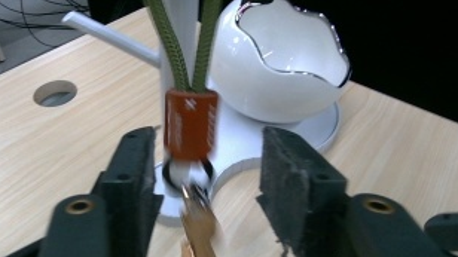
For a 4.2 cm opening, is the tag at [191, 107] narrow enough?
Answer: yes
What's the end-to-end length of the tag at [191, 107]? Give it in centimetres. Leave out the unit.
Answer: 3.0
